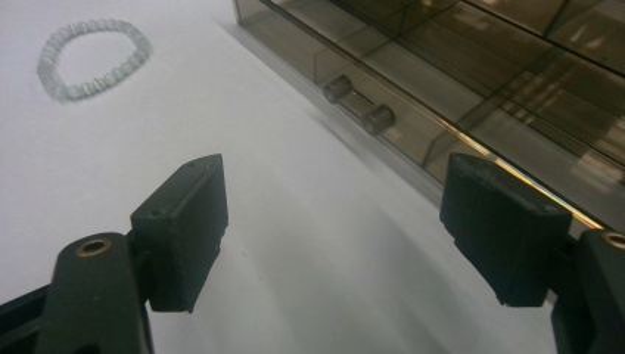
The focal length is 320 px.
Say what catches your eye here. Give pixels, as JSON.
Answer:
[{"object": "smoky transparent plastic drawer box", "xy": [473, 75]}, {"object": "small clear beaded bracelet", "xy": [90, 56]}]

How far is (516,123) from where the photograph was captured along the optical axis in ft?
0.506

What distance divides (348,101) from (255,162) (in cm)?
4.9

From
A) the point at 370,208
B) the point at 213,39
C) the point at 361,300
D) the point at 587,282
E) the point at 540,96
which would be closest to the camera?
the point at 587,282

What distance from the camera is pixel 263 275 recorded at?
0.113 m

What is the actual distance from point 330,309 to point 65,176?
12.3 centimetres

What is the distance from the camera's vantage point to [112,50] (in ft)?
0.611

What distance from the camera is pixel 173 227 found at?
0.066m

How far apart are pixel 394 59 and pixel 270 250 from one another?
13.1 cm

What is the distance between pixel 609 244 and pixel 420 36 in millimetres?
166

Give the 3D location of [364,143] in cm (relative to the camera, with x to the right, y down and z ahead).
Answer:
(2.5, -1.6, 14.8)

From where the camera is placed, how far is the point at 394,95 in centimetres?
12.4

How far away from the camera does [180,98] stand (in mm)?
164

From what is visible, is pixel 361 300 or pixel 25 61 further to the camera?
pixel 25 61

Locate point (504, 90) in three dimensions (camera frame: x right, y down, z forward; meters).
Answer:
(0.101, -0.045, 0.166)

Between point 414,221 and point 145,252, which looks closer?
point 145,252

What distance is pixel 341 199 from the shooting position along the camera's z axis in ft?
0.430

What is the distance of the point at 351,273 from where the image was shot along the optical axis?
0.114 metres
